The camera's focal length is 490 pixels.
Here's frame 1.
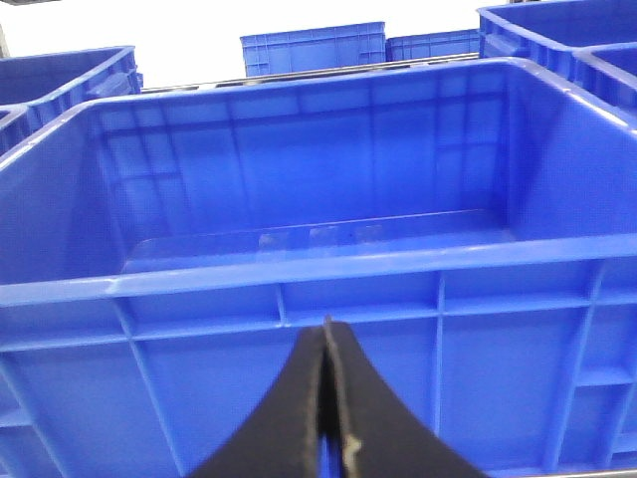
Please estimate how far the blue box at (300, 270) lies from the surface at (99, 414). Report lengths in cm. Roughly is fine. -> 13 cm or so.
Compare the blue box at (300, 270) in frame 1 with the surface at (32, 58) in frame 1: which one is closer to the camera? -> the blue box at (300, 270) in frame 1
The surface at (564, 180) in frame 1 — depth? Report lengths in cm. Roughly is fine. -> Close to 37 cm.
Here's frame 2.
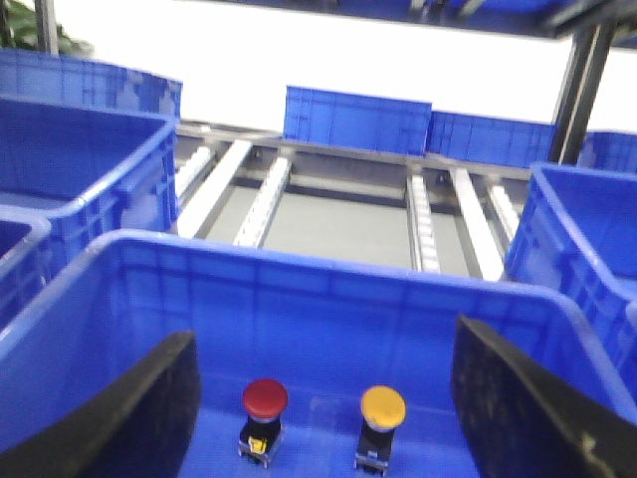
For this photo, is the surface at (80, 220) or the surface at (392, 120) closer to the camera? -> That would be the surface at (80, 220).
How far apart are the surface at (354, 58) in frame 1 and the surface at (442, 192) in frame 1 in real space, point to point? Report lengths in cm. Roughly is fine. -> Close to 96 cm.
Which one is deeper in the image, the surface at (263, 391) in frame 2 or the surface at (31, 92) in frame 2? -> The surface at (31, 92) in frame 2, by depth.
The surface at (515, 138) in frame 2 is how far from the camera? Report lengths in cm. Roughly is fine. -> The surface at (515, 138) in frame 2 sits about 159 cm away.
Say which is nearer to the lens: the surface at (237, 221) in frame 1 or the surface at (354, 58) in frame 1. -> Pretty sure it's the surface at (237, 221) in frame 1.
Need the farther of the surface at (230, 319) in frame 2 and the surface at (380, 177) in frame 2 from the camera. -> The surface at (380, 177) in frame 2 is farther.
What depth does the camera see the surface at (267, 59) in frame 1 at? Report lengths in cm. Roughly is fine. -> Its depth is about 136 cm.
